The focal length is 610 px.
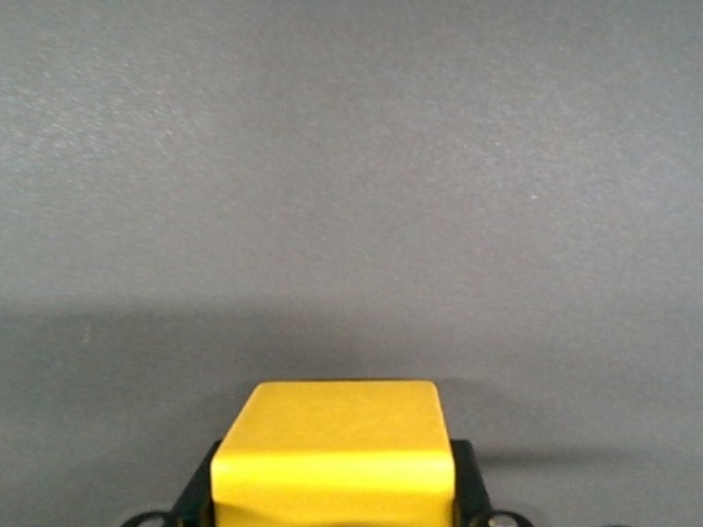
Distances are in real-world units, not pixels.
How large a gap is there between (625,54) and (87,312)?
0.178m

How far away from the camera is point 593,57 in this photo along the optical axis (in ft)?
0.586

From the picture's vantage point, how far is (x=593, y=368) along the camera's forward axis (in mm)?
185

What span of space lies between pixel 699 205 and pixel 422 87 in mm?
92

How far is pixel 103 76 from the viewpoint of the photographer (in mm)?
179

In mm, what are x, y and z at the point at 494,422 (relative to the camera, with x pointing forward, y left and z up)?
(186, -44, -49)

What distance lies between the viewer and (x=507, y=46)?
17.8 centimetres

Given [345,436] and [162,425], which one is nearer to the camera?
[345,436]

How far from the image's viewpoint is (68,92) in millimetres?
179

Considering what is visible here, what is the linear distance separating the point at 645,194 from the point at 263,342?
0.407ft

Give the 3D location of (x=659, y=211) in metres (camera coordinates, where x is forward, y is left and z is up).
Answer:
(0.182, -0.094, 0.016)

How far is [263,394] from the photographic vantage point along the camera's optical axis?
156 mm

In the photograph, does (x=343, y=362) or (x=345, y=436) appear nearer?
(x=345, y=436)

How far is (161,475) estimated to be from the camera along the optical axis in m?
0.187

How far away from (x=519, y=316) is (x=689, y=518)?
3.38 inches

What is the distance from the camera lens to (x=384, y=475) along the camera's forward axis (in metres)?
0.118

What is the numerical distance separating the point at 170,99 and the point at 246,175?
0.102 ft

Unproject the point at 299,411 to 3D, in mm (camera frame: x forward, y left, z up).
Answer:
(143, 12, -35)

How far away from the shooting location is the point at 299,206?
181mm

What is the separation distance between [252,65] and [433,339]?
0.097m

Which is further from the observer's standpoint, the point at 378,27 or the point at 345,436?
the point at 378,27
